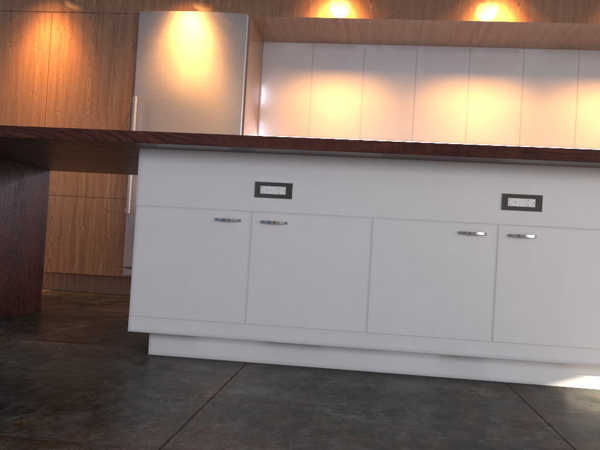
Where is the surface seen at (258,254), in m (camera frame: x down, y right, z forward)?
(0.08, -0.27, 2.22)

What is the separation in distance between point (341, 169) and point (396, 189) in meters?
0.25

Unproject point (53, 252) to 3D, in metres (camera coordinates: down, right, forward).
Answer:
(0.14, -2.34, 4.51)

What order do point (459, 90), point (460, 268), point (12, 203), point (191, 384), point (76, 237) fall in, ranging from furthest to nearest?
point (459, 90) → point (76, 237) → point (12, 203) → point (460, 268) → point (191, 384)

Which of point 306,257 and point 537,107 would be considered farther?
point 537,107

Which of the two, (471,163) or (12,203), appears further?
(12,203)

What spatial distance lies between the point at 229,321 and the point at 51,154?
133 cm

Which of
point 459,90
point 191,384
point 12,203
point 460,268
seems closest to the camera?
point 191,384

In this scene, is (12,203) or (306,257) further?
(12,203)

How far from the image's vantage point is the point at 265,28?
4.65m

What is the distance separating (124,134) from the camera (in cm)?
216

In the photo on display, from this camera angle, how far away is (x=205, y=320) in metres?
2.23

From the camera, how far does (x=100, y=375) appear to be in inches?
75.7

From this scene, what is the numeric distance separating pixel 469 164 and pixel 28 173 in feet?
8.56

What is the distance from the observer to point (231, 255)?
87.9 inches

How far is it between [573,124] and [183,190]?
3.87m

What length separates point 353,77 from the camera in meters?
4.87

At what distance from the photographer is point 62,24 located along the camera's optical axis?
4543mm

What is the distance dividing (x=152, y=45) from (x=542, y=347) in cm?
388

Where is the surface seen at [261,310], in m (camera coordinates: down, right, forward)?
(0.32, -0.26, 2.22)

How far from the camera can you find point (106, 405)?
160cm

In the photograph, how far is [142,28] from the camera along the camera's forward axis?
4.44 metres

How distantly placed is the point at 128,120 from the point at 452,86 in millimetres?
2920
